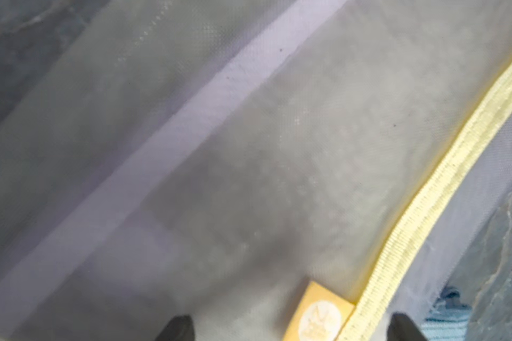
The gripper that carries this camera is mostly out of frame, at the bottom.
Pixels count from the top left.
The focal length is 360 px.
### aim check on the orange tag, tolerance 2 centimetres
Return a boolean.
False

